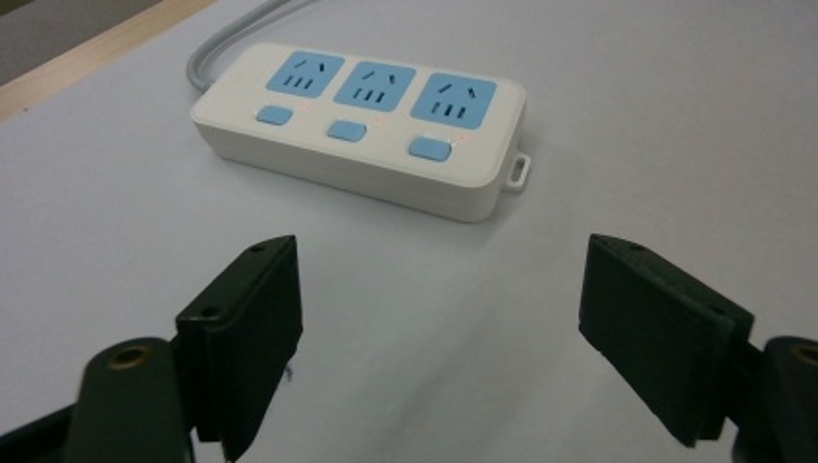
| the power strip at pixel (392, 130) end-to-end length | 17.8 cm |
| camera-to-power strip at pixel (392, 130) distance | 19.6 cm |
